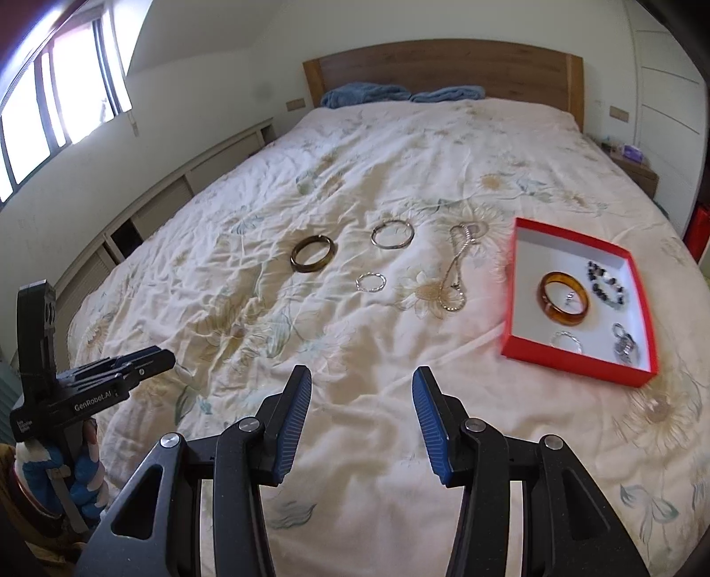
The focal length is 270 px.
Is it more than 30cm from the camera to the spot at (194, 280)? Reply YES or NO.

YES

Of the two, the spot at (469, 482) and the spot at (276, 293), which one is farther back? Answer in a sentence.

The spot at (276, 293) is more distant.

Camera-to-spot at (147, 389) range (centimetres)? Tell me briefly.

About 25.8cm from the camera.

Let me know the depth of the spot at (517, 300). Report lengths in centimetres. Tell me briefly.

Looks like 28.9cm.

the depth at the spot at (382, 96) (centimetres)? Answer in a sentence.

That's 119.4cm.

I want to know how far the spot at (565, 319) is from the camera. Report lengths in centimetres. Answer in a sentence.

The spot at (565, 319) sits about 25.4cm away.

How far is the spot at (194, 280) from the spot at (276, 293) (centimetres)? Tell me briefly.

Somewhere around 18.7cm.

